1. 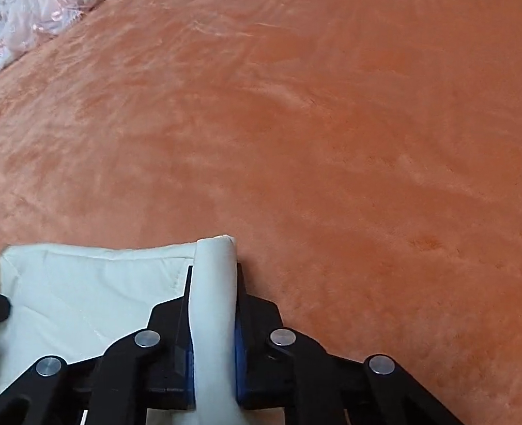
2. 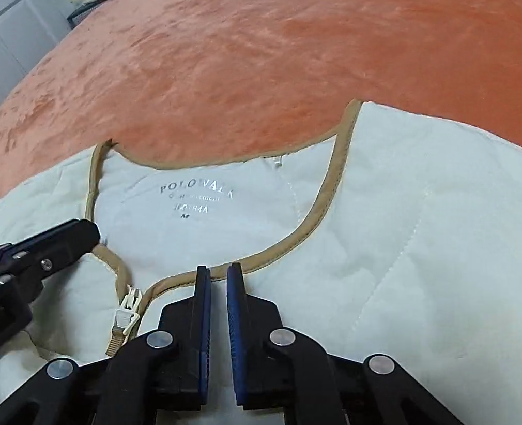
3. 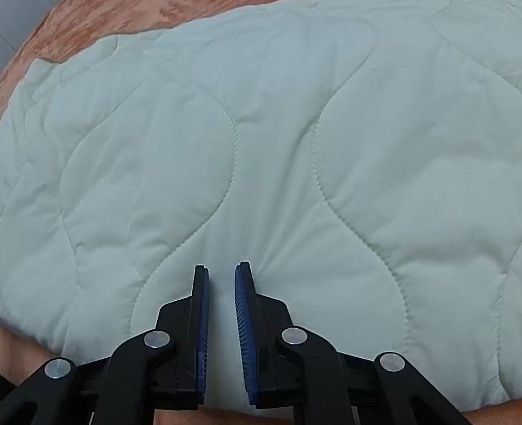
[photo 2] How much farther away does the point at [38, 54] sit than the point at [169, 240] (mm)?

905

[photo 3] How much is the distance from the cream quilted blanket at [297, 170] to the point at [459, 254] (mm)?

76

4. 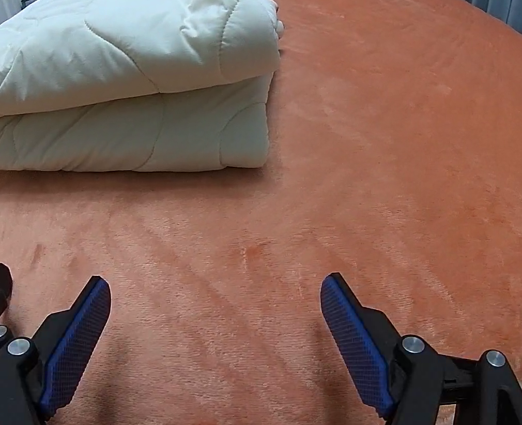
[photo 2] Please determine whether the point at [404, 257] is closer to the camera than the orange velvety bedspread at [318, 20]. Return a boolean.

True

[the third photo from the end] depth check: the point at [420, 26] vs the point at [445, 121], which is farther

point at [420, 26]

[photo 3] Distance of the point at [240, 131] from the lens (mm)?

150

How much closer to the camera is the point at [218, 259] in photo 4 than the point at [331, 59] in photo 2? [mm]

45

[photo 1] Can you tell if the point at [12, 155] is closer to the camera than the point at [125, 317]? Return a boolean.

False

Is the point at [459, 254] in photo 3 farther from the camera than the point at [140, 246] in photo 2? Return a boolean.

False

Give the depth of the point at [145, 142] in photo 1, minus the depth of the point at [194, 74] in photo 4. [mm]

61

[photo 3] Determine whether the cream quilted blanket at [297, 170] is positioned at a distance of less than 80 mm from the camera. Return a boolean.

False

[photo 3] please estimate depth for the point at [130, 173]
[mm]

157

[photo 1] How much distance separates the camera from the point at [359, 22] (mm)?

249

